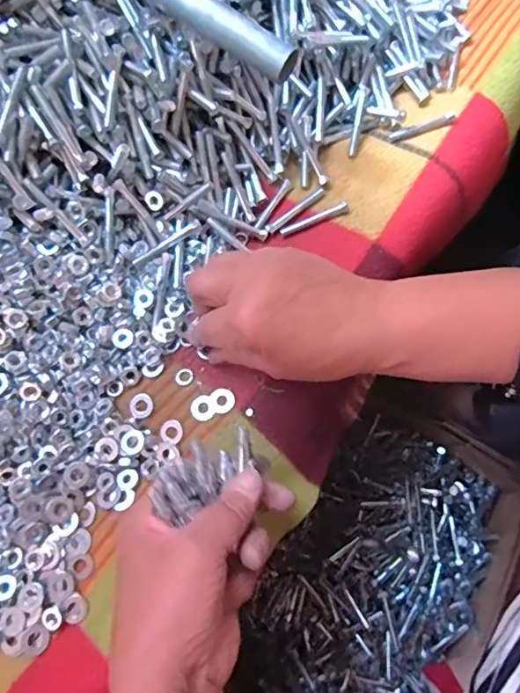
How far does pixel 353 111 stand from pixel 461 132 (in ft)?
0.310

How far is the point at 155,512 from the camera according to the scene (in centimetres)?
28.7

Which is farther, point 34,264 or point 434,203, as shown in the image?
point 434,203

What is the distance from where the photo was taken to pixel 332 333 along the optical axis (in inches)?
11.77

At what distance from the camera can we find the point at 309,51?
0.391 metres

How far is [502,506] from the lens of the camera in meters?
0.641

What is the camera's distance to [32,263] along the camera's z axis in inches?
13.96

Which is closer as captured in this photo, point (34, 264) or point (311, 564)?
point (34, 264)

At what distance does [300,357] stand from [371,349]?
0.143 ft

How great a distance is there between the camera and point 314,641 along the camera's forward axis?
0.617 meters

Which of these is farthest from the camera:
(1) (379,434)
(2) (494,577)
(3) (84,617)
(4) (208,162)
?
(1) (379,434)

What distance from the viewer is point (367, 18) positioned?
0.414m

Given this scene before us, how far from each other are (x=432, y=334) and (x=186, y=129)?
0.786ft

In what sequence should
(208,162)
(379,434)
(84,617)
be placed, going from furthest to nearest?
(379,434), (208,162), (84,617)

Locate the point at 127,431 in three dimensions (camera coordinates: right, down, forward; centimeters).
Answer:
(-9.3, 5.9, 36.8)

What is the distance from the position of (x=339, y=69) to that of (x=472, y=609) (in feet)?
1.973

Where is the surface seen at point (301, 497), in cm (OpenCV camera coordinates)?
(2.9, 10.2, 35.1)

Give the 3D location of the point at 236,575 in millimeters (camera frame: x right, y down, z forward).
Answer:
(-12, 125, 287)

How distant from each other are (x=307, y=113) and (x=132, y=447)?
294 mm

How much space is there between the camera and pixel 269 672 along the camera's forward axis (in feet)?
1.981

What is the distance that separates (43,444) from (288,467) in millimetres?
169

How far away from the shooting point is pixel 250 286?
0.966 feet

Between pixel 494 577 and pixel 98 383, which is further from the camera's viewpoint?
pixel 494 577
